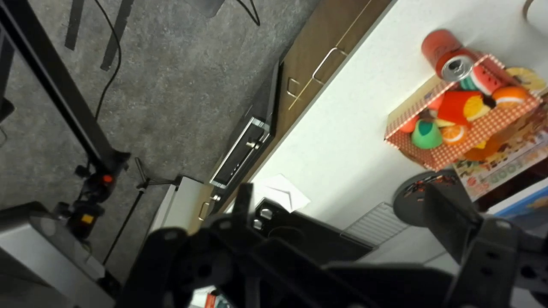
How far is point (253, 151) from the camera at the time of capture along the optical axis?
1.229 m

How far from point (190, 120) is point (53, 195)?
5.596ft

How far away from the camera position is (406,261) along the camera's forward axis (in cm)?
112.7

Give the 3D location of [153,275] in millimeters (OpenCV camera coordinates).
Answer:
(-35, 35, 90)

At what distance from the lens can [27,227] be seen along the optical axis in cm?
26.4

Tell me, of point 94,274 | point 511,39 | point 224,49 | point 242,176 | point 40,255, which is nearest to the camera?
point 40,255

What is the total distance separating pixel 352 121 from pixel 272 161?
0.278 metres

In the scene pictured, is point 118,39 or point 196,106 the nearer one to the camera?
point 118,39

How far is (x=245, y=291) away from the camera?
0.324 feet

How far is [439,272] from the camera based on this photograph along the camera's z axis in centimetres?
9.5

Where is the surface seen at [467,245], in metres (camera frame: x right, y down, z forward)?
(0.076, 0.036, 0.124)

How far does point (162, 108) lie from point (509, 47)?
1.939 meters

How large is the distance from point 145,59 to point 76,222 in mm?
1769

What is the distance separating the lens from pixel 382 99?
2.583 ft

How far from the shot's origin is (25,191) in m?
2.861

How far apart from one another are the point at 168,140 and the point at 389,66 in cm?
191.4

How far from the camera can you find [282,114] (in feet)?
3.776

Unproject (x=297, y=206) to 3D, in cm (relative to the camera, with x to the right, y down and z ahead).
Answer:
(7.6, 17.7, 107.3)

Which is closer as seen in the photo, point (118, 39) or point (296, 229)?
point (296, 229)

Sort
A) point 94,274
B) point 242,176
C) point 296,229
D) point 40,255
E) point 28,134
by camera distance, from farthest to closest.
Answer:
point 28,134, point 242,176, point 296,229, point 94,274, point 40,255

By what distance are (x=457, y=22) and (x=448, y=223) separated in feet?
2.205

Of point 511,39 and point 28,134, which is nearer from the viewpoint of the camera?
point 511,39

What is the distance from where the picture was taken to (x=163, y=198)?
109.83 inches
